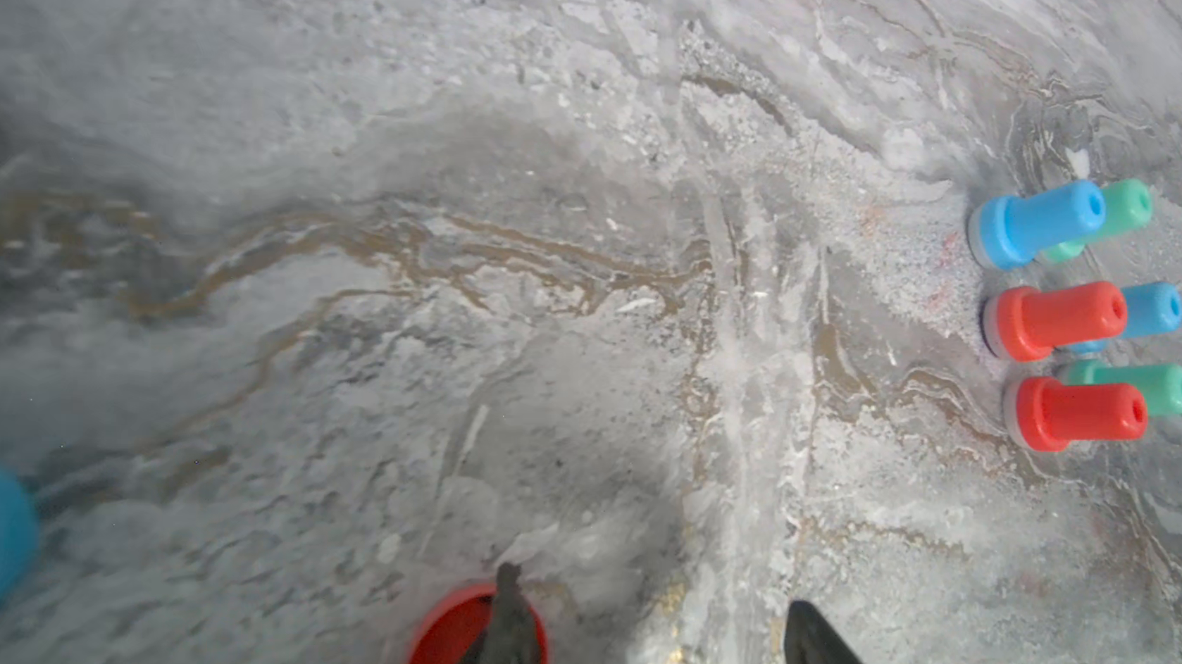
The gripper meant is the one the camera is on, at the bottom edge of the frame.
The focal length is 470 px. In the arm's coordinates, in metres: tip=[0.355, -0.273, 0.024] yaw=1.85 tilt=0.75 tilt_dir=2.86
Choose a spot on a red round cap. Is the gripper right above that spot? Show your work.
Red round cap: pixel (442, 647)
Going straight down, the gripper lands at: (634, 609)
Error right in the picture ≈ -0.040 m
Error up in the picture ≈ -0.001 m
Picture right, in the arm's axes = (cos(yaw), sin(yaw)) = (cos(1.85), sin(1.85)) = (-0.276, 0.961)
Picture up, in the arm's axes = (-sin(yaw), cos(yaw)) = (-0.961, -0.276)
Move = error right × picture right + error up × picture up = -0.040 × (-0.276, 0.961) + (-0.001) × (-0.961, -0.276) = (0.012, -0.038) m
Goal = tip + move = (0.355, -0.273) + (0.012, -0.038) = (0.367, -0.311) m
Length of the move = √(0.012² + (-0.038)²) = 0.040 m
Lined up (within 0.02 m)? 0.040 ≥ 0.02, so no
